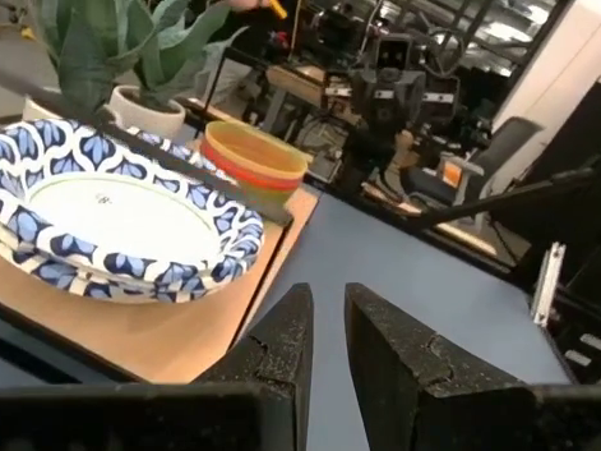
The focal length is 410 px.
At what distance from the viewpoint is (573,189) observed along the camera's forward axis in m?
0.721

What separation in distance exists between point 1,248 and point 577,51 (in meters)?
5.185

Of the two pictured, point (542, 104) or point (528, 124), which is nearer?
point (528, 124)

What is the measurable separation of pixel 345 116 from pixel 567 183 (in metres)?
0.407

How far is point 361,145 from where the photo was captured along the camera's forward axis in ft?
2.397

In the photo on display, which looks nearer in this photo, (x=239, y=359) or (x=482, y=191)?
(x=239, y=359)

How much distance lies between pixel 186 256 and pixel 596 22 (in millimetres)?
5143

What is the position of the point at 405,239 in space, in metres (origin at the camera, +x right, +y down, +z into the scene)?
(0.187, 0.025, 0.745)

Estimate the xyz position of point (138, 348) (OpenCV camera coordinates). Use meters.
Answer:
(-0.100, 0.075, 0.249)

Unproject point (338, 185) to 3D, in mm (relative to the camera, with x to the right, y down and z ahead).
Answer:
(71, -74, 777)

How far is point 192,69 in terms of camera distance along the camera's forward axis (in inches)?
21.17

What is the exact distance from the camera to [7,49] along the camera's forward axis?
295.2cm

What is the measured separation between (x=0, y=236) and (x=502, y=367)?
531mm

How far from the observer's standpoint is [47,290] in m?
0.256

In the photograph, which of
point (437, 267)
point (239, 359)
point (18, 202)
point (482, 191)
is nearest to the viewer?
point (239, 359)

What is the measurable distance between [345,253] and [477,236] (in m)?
0.418

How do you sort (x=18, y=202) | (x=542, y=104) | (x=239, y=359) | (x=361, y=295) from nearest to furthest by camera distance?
(x=239, y=359) → (x=361, y=295) → (x=18, y=202) → (x=542, y=104)

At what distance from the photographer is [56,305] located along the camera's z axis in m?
0.250

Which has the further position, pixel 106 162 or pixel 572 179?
pixel 572 179

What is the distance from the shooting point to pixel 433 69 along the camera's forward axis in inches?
24.15

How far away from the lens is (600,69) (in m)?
4.047

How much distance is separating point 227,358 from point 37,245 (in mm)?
184

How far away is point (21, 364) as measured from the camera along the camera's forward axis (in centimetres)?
25.5
